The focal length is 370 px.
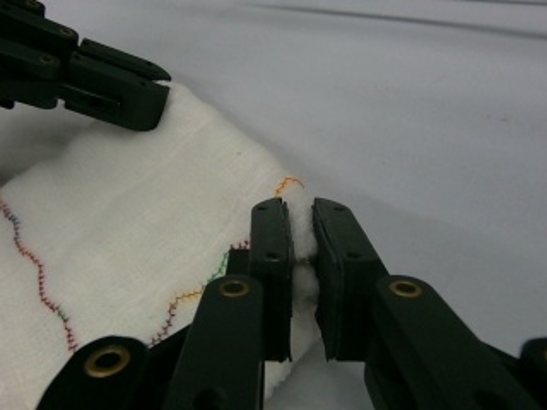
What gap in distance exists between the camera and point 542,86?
0.141m

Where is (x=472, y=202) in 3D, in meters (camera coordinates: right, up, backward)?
(0.067, 0.001, -0.125)

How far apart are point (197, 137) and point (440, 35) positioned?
0.119m

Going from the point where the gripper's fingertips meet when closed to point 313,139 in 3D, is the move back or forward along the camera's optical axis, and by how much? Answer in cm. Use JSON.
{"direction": "forward", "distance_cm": 4.5}

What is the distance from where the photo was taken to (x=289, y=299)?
7.8cm

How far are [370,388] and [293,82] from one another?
14.2 centimetres

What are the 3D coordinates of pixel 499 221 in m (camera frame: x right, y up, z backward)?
(0.072, -0.005, -0.120)

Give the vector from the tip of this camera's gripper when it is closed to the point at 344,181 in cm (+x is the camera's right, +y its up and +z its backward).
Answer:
(2.1, 1.5, -3.0)

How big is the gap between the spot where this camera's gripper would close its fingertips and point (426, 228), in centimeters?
4.6

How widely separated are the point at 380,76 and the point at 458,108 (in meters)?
0.038

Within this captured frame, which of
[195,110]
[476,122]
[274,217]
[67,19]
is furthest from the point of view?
[67,19]

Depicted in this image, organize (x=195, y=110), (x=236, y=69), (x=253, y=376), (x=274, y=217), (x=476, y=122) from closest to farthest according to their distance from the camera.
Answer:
(x=253, y=376) → (x=274, y=217) → (x=476, y=122) → (x=195, y=110) → (x=236, y=69)

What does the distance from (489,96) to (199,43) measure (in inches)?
6.21

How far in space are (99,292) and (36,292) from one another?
0.104ft

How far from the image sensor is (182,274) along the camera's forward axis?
112 mm

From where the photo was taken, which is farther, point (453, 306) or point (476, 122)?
point (476, 122)

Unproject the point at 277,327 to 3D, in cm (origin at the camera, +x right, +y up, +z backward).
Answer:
(0.1, -2.6, -7.8)

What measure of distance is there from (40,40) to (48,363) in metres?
0.130

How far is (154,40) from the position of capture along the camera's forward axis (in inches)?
9.27

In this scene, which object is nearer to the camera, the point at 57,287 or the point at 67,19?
the point at 57,287

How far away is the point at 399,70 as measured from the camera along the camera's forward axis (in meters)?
0.165

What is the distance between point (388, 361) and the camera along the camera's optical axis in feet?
0.222

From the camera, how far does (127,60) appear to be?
6.40 inches

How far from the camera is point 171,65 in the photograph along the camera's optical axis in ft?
0.707

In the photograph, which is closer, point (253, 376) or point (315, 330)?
point (253, 376)

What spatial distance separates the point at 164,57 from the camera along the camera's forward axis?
0.221 metres

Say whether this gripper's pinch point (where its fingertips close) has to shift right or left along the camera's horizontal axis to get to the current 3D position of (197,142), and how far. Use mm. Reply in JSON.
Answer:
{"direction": "left", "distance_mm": 39}
